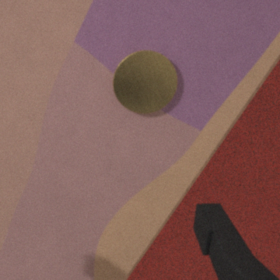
the coin distance along gripper axis (centimeters) ... 3
the coin L/R of the gripper ... right
Hand cam up/down from the tool axis for the coin ... up
